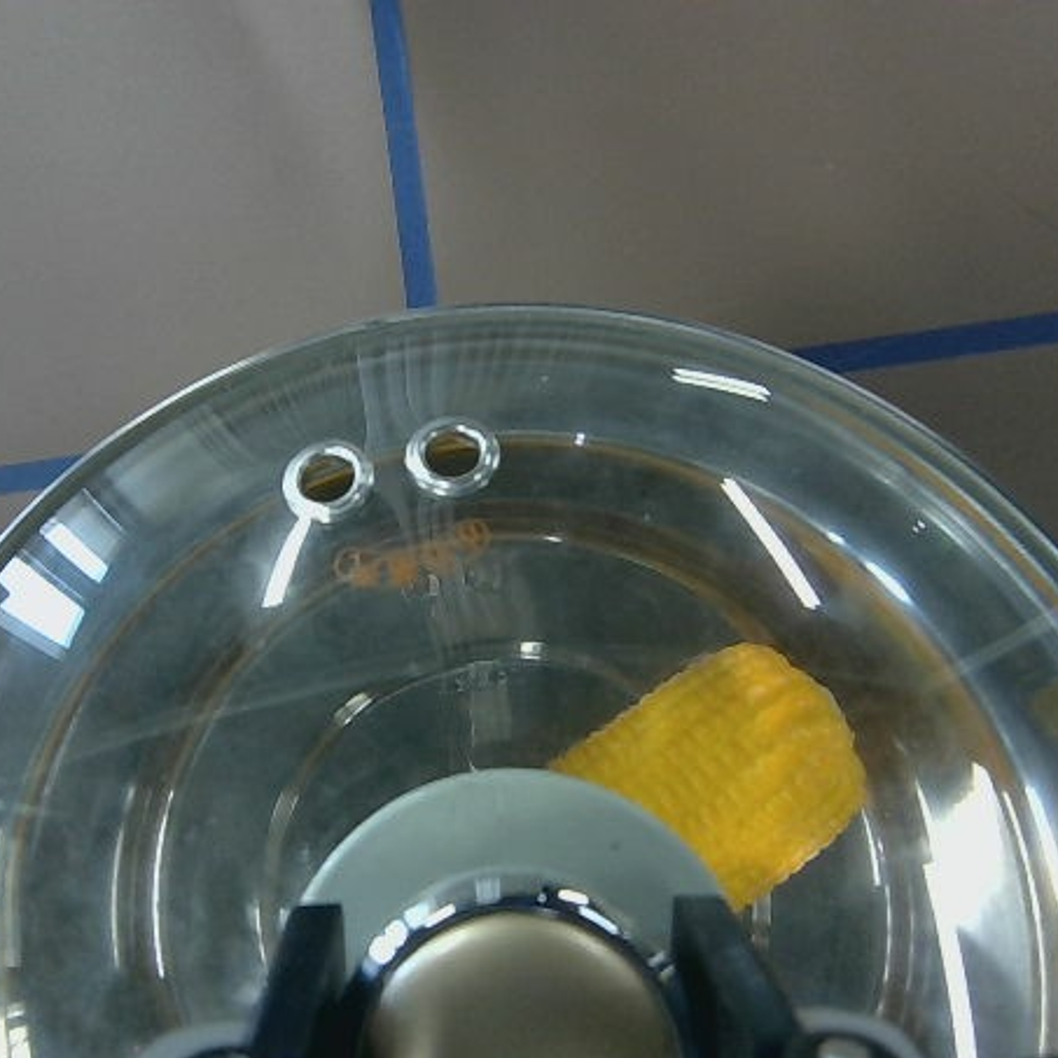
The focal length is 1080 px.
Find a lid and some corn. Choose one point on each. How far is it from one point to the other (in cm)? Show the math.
Lid: at (409, 547), depth ≈ 23.5 cm
Corn: at (736, 748), depth ≈ 23.3 cm
Offset across the image ≈ 8.3 cm
Depth offset = 23.5 - 23.3 = 0.2 cm
Total distance = √(offset across the image² + depth offset²) = √(8.3² + 0.2²) = 8.3 cm
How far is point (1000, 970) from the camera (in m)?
0.216
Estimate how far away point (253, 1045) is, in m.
0.116
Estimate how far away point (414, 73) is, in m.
0.364
